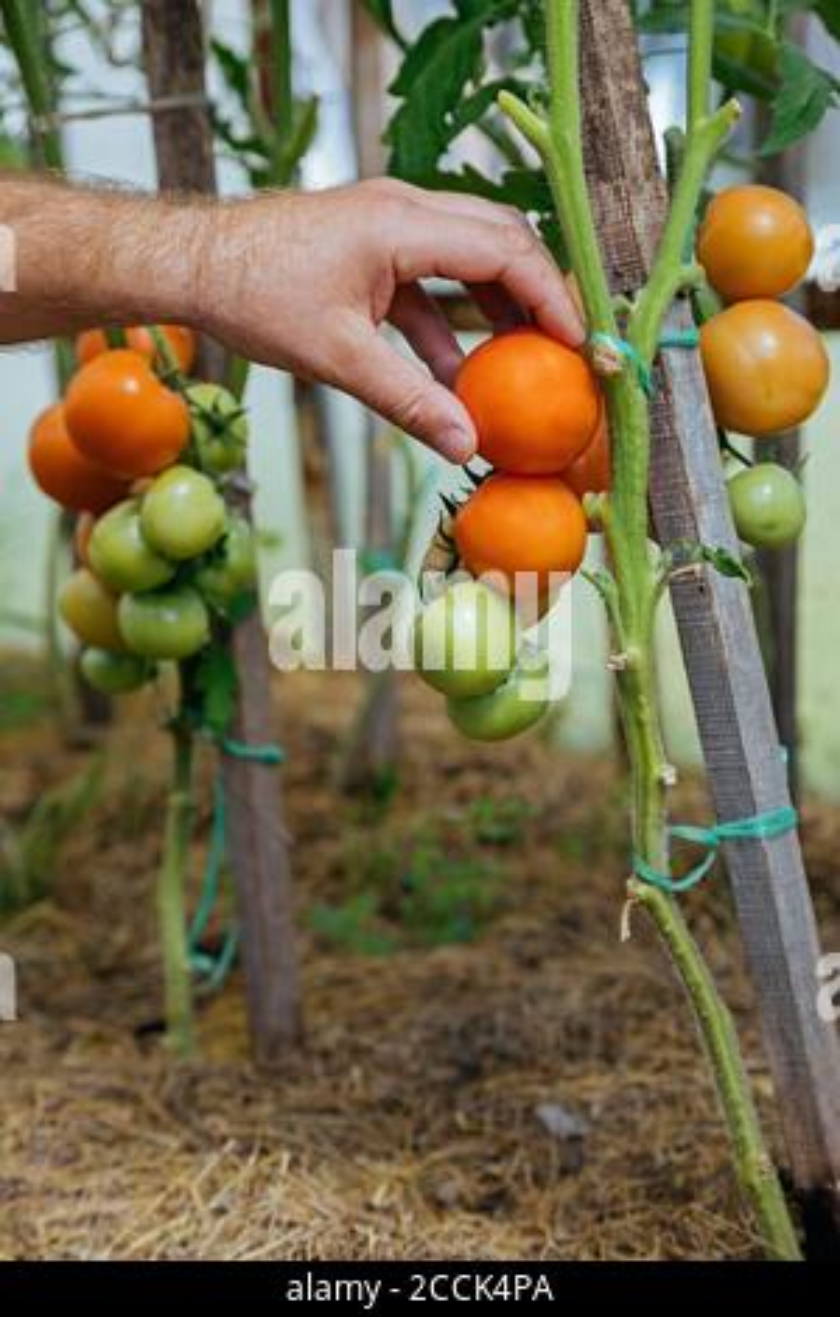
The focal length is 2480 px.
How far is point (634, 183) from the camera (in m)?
1.033
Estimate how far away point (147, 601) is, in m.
1.255
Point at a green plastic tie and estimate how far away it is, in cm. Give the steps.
Position in the image: (217, 867)
Edges: (208, 987), (242, 743)
Size in pixels = sqrt((242 - 208)**2 + (987 - 743)**2) = 246 px
Physical size ~ 14.7 cm
Depth = focal length * physical size / size in pixels = 2480 * 14.7 / 246 = 148.2 cm
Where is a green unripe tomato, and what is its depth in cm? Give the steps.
Position in the image: (466, 640)
Edges: (446, 693), (485, 587)
Size in pixels = sqrt((485 - 446)**2 + (693 - 587)**2) = 113 px
Physical size ~ 4.5 cm
Depth = focal length * physical size / size in pixels = 2480 * 4.5 / 113 = 98.8 cm
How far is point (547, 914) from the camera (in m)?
1.694
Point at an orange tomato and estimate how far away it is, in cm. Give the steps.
Position in the image: (530, 402)
Edges: (491, 340), (567, 466)
Size in pixels = sqrt((567 - 491)**2 + (466 - 340)**2) = 147 px
Physical size ~ 5.8 cm
Depth = focal length * physical size / size in pixels = 2480 * 5.8 / 147 = 97.9 cm
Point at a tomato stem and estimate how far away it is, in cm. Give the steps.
Position in the image: (177, 895)
Edges: (177, 1052), (180, 718)
Size in pixels = sqrt((180 - 177)**2 + (1052 - 718)**2) = 334 px
Physical size ~ 19.1 cm
Depth = focal length * physical size / size in pixels = 2480 * 19.1 / 334 = 141.8 cm
